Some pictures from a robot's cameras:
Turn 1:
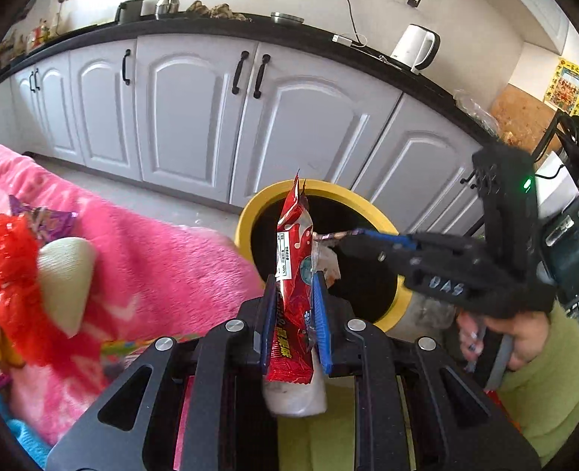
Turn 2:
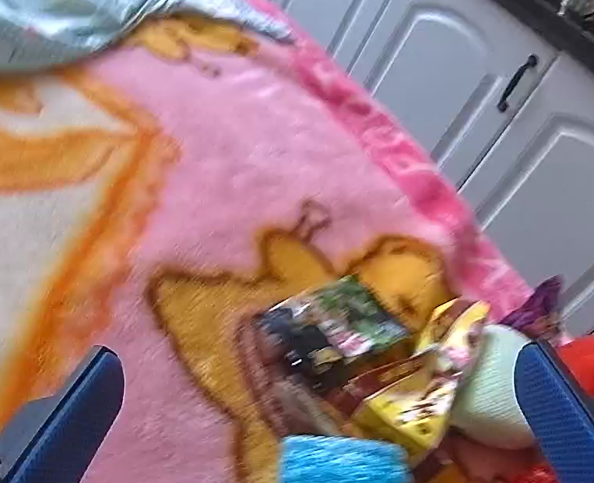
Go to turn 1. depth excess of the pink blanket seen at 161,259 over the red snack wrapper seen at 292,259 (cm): 5.7
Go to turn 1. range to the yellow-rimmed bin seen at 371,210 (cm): 39.5
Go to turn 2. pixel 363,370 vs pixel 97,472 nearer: pixel 97,472
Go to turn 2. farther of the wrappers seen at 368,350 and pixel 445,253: pixel 445,253
